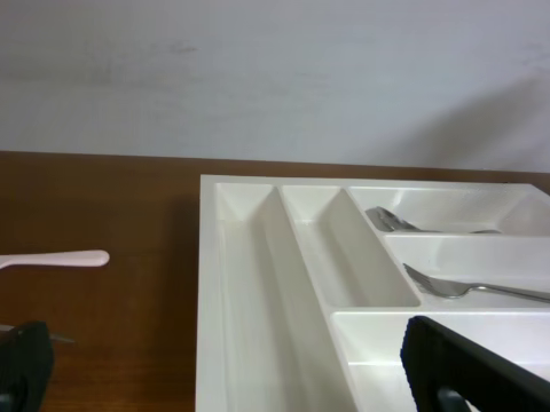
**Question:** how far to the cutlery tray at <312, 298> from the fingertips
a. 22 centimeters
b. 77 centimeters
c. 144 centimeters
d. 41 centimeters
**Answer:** a. 22 centimeters

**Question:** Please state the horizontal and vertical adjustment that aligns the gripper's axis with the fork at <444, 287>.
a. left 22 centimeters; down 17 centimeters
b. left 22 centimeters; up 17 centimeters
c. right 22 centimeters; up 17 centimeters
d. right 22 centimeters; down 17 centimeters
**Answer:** d. right 22 centimeters; down 17 centimeters

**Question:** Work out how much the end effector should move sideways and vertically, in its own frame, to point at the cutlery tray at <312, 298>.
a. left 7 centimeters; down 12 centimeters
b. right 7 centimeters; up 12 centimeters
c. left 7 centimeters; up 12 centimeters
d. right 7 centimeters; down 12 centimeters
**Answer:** d. right 7 centimeters; down 12 centimeters

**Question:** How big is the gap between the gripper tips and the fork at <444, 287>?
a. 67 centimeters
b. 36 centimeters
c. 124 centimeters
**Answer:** b. 36 centimeters

